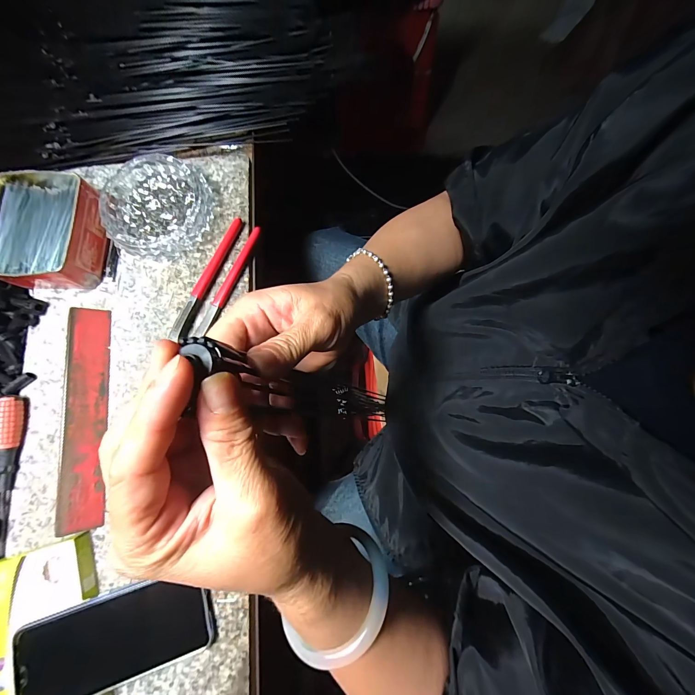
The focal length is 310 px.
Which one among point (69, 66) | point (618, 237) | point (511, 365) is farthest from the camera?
point (69, 66)

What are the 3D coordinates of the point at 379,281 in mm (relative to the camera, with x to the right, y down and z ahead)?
(25, -53, 250)

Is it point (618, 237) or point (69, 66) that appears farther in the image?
point (69, 66)

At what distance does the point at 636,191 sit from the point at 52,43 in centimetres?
65.8

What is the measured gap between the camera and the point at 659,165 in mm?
186

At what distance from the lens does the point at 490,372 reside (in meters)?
0.259

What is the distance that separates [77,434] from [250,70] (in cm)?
48.7

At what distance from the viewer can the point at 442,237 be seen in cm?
29.5

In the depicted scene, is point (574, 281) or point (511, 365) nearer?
point (574, 281)

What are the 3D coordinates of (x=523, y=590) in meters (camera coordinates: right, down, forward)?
(0.102, 0.141, 0.181)

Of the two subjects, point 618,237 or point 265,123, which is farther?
point 265,123

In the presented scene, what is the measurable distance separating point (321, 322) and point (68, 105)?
50.8cm

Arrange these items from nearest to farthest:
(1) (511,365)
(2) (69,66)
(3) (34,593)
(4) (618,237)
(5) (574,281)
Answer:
(4) (618,237) < (5) (574,281) < (1) (511,365) < (3) (34,593) < (2) (69,66)

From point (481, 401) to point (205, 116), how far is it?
0.487 metres

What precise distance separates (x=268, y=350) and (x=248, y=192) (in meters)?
0.318

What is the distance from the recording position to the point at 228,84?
40.9 cm

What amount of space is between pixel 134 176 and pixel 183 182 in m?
0.066

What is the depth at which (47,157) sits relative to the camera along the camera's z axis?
397 mm

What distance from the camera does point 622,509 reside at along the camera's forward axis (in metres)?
0.164

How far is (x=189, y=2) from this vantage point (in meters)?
0.413

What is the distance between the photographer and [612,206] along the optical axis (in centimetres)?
17.9

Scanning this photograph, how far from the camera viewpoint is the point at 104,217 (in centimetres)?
36.2

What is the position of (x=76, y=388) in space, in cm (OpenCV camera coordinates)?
(-28.8, 4.3, 33.0)
